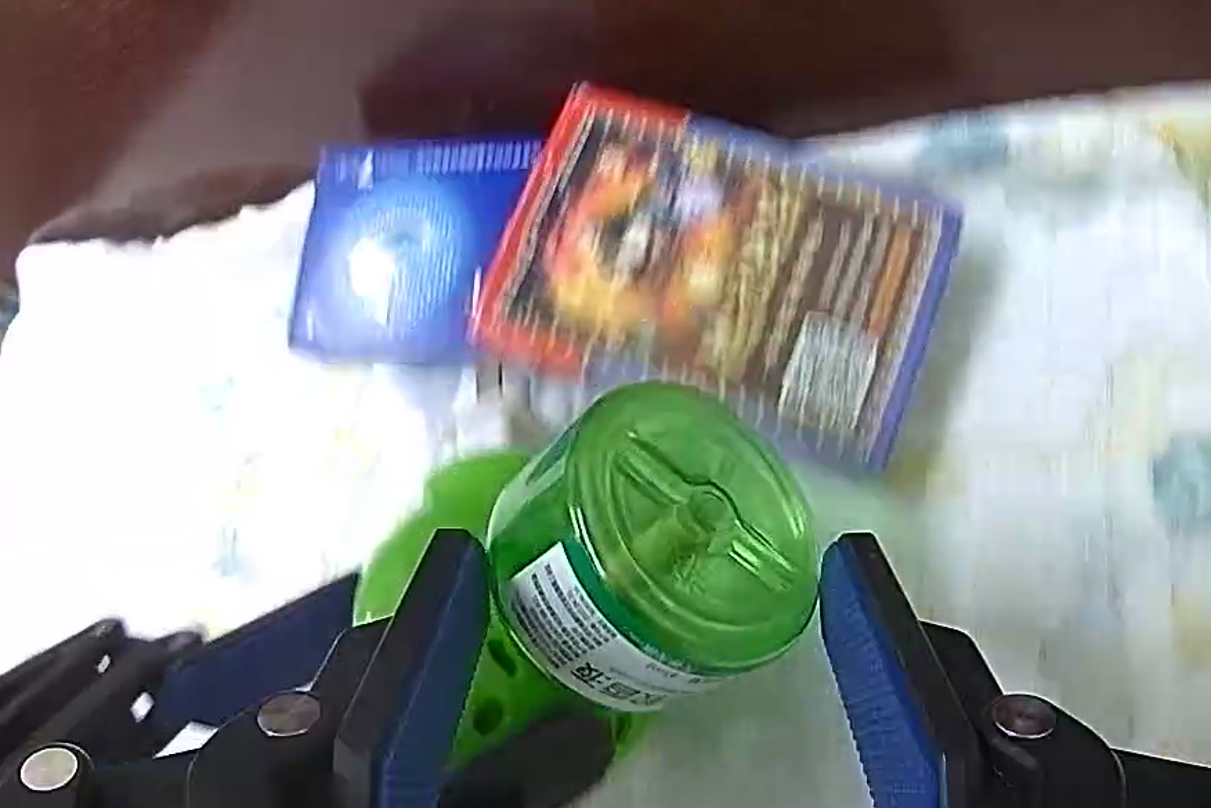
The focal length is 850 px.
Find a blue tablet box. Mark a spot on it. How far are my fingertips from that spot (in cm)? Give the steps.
Where the fingertips would meet: at (662, 559), depth: about 12.9 cm
Blue tablet box: at (402, 228), depth: about 19.7 cm
Ahead = object depth - fingertip depth = 19.7 - 12.9 = 6.8 cm
Right of the fingertips: about -6.2 cm
Down from the fingertips: about -6.0 cm
Distance = sqrt(ahead^2 + right^2 + down^2) = sqrt(6.8^2 + (-6.2)^2 + (-6.0)^2) = 11.0 cm
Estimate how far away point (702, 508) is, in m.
0.119
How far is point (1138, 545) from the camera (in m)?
0.142
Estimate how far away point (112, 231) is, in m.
0.316
